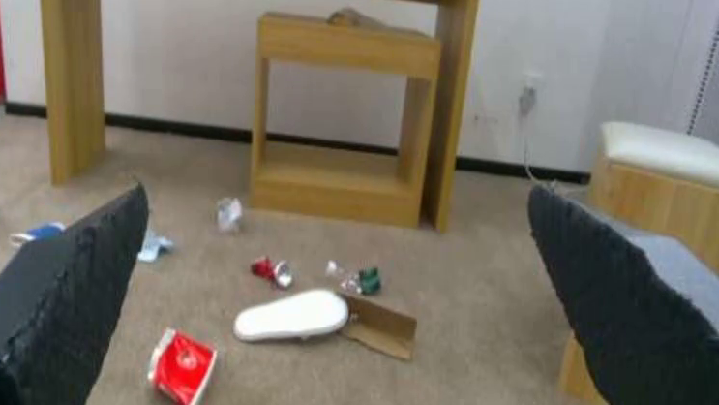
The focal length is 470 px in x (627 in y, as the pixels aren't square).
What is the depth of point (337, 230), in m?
1.516
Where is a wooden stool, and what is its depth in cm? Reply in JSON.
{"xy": [306, 179], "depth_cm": 159.2}
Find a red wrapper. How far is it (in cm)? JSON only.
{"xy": [183, 361], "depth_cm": 88.7}
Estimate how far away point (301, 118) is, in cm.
214.5
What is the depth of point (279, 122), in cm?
215.4
